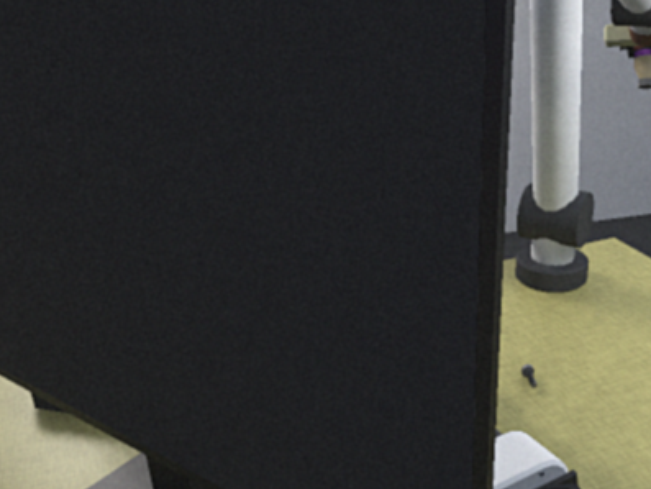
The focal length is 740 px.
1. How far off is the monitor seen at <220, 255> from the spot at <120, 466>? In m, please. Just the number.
0.367
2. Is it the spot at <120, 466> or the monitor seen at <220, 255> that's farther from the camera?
spot at <120, 466>
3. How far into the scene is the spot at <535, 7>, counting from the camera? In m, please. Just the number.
0.858
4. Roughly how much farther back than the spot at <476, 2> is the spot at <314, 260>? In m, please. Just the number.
0.115
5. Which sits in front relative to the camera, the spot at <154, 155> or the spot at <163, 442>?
spot at <154, 155>
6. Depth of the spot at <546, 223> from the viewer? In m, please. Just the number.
0.996
